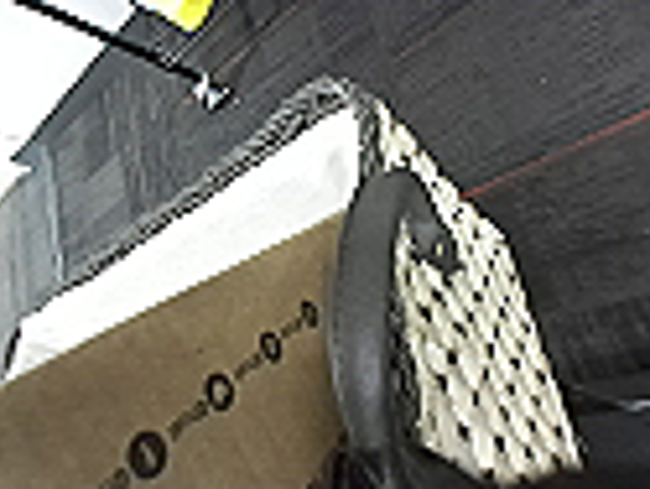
From where this photo was taken, how far away is pixel (574, 80)?
(1) 0.74 m (2) 0.16 m (3) 0.07 m (4) 0.34 m
-> 1
For my depth test, please say which of pixel (122, 137) and pixel (522, 101) is the farther object.
(1) pixel (122, 137) (2) pixel (522, 101)
-> 1
in the picture how much farther away pixel (13, 153) is than pixel (111, 195)
(1) 0.25 m (2) 0.39 m
-> 1
Please identify which of pixel (611, 314) and pixel (122, 179) is nearest the camera.
(1) pixel (611, 314) (2) pixel (122, 179)
-> 1
